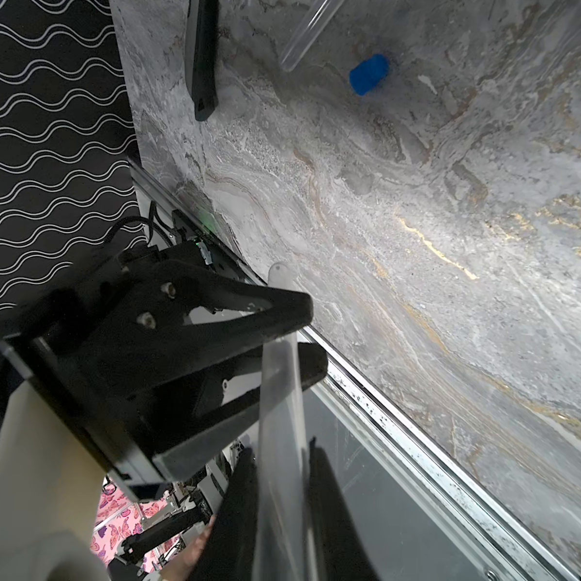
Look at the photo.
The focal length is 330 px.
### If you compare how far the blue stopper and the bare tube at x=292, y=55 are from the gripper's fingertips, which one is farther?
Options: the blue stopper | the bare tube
the bare tube

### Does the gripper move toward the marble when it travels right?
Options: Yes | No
Yes

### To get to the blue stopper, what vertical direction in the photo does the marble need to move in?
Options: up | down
up

